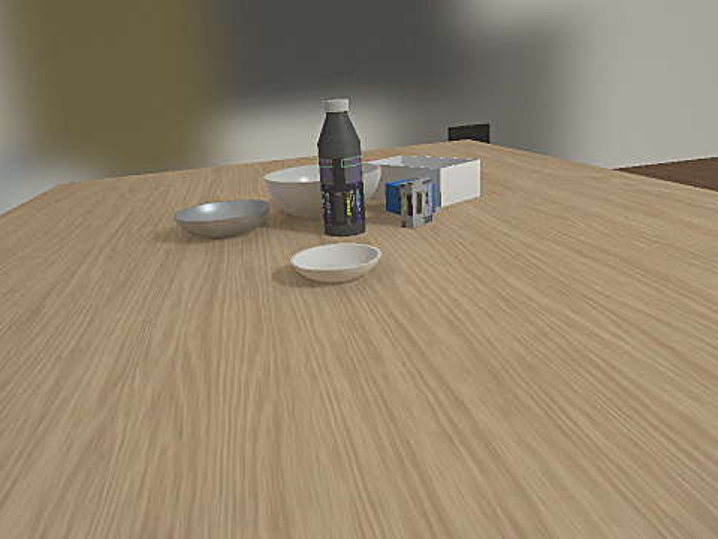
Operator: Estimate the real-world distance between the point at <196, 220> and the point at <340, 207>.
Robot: 23 centimetres
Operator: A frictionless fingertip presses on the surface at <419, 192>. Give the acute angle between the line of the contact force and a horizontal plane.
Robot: 0°
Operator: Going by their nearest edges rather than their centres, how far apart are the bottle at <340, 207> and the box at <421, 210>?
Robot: 5 centimetres
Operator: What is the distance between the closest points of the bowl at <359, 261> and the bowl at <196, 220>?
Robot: 15 centimetres
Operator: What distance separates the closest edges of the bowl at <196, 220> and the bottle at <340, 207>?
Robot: 8 centimetres
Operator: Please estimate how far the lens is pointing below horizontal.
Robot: 18°
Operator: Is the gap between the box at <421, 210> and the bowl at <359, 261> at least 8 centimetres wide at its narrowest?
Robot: Yep
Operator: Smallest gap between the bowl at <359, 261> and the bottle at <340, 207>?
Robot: 10 centimetres
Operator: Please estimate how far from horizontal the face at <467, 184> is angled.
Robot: 90°
